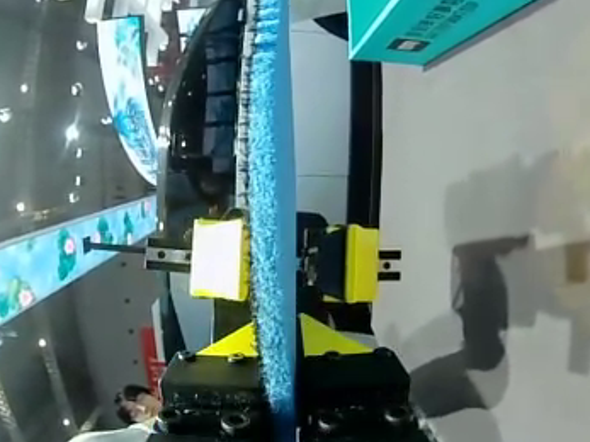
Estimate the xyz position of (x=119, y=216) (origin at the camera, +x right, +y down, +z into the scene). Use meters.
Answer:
(-3.442, -0.032, 6.535)

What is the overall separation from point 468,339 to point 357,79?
2269 millimetres

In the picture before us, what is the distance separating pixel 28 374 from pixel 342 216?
18.868 ft

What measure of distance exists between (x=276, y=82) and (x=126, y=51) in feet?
22.525

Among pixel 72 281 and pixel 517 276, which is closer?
pixel 517 276

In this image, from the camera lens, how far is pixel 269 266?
2.79 inches

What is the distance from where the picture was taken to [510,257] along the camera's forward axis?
361 millimetres

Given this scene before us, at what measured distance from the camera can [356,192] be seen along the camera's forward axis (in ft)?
8.309

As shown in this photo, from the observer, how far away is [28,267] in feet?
15.125

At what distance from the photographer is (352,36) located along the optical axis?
536 mm

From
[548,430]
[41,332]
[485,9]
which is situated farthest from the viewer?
[41,332]

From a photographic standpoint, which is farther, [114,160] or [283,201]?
[114,160]

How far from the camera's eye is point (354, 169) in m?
2.505

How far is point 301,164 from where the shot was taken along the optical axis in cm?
247.1

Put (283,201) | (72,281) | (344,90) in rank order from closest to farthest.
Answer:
(283,201)
(344,90)
(72,281)

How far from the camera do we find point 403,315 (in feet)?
2.302

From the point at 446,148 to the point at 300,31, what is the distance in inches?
85.19

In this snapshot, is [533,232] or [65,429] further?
[65,429]

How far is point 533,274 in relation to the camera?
0.318 m

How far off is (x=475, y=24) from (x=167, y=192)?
7.999ft

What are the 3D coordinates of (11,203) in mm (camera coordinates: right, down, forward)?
(-4303, -160, 4243)

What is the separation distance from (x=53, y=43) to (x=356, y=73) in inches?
207.87

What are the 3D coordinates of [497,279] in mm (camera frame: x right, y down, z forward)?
(244, 76, 385)
